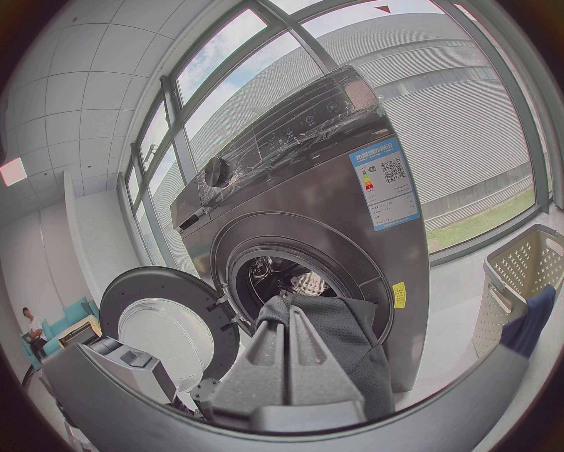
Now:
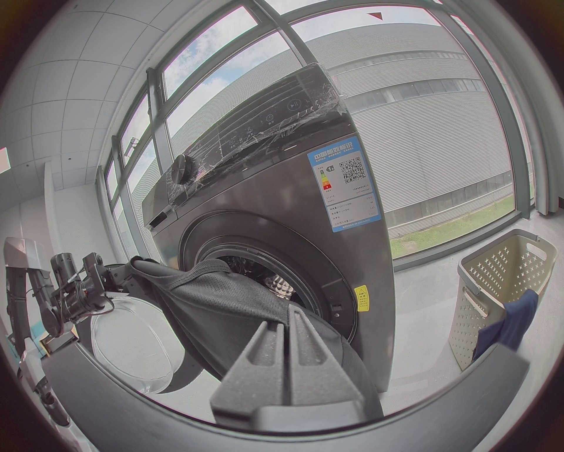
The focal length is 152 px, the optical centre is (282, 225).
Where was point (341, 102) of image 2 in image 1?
[380, 104]
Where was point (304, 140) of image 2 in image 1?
[345, 141]
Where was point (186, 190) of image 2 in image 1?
[221, 192]
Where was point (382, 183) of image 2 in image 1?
hidden
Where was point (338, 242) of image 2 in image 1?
[378, 240]
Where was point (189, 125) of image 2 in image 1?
[208, 129]
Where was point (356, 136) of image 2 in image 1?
[395, 137]
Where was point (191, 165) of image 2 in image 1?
[226, 167]
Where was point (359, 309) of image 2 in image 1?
[396, 306]
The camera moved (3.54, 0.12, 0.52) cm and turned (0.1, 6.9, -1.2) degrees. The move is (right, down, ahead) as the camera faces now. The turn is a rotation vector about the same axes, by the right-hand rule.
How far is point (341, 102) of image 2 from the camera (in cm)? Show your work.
Match in image 1: (380, 104)
Lens distortion: too large to triangulate
Depth by eye ≈ 14.7 cm
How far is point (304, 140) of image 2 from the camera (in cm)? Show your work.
Match in image 1: (345, 141)
Lens distortion: too large to triangulate
Depth by eye ≈ 18.0 cm
